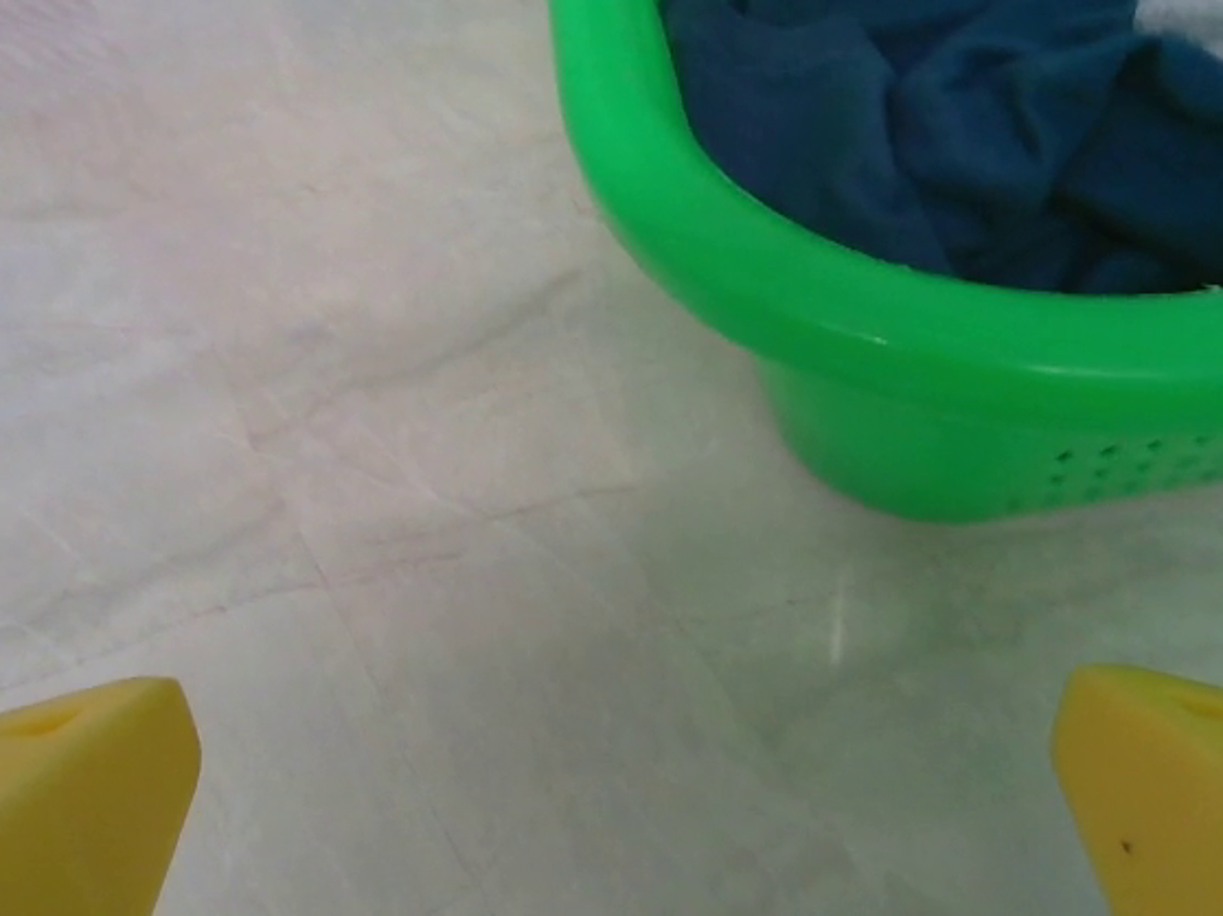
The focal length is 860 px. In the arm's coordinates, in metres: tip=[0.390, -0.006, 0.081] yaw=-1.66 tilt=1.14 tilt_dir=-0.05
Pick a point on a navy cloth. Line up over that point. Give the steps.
Navy cloth: pixel (947, 82)
Going straight down, the gripper lands at: (660, 854)
Error right in the picture ≈ 0.072 m
Error up in the picture ≈ 0.139 m
Picture right, in the arm's axes = (cos(yaw), sin(yaw)) = (cos(-1.66), sin(-1.66)) = (-0.089, -0.996)
Picture up, in the arm's axes = (-sin(yaw), cos(yaw)) = (0.996, -0.089)
Move = error right · picture right + error up · picture up = 0.072 · (-0.089, -0.996) + 0.139 · (0.996, -0.089) = (0.132, -0.084) m
New position = tip + move = (0.390, -0.006) + (0.132, -0.084) = (0.522, -0.090) m
Length of the move = √(0.132² + (-0.084)²) = 0.156 m
Lined up to begin with (within 0.02 m)? 0.156 ≥ 0.02, so no
